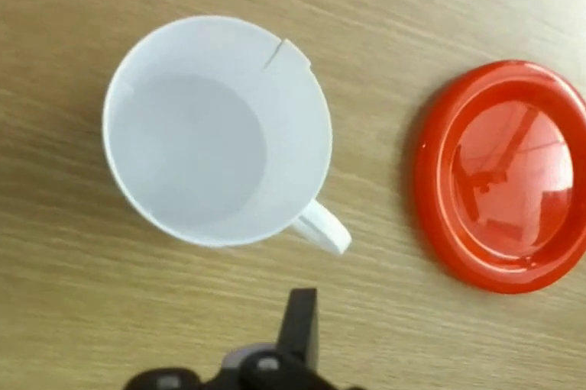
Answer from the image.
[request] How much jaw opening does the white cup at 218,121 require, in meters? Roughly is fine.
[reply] Approximately 0.07 meters
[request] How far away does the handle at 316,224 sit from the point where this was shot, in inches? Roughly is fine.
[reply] Approximately 8 inches
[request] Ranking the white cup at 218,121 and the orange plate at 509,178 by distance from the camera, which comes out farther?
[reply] The orange plate
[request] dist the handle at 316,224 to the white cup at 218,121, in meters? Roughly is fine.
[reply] Approximately 0.08 meters
